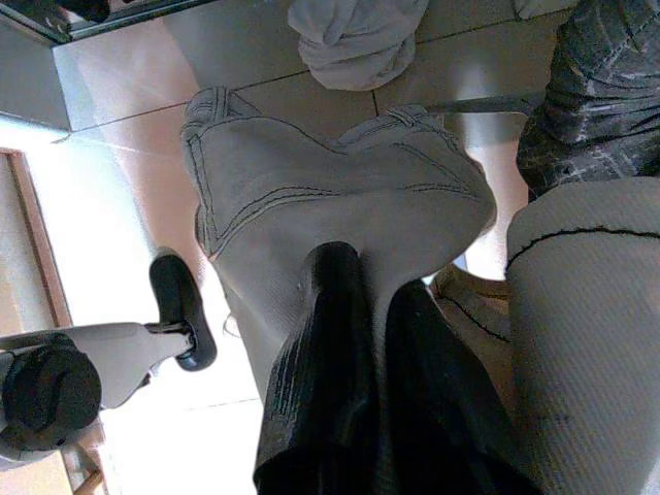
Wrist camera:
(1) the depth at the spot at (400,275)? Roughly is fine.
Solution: Roughly 0.08 m from the viewpoint.
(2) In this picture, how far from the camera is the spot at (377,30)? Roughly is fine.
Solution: Estimated at 0.57 m.
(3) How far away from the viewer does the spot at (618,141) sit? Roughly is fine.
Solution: 0.23 m from the camera.
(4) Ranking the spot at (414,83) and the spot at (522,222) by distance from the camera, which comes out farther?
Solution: The farther one is the spot at (414,83).
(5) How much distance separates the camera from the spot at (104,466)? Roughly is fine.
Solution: Looks like 0.72 m.
